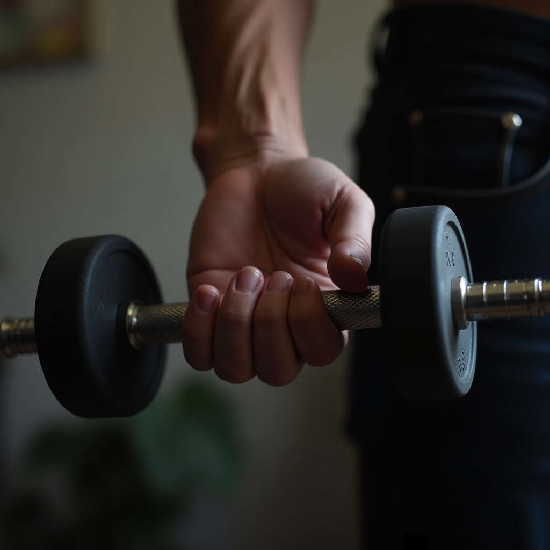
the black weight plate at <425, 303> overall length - 11.2 cm
